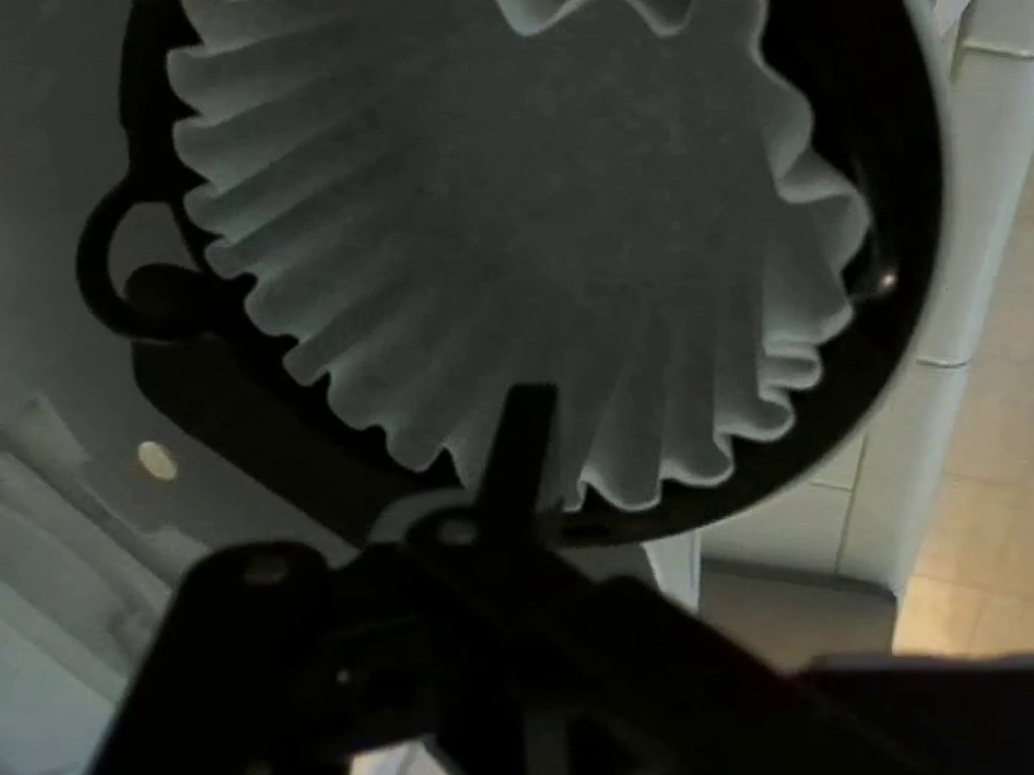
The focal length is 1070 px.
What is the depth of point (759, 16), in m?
0.149
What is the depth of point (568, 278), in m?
0.247
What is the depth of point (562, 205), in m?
0.242
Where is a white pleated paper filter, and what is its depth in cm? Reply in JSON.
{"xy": [519, 196], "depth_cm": 24.2}
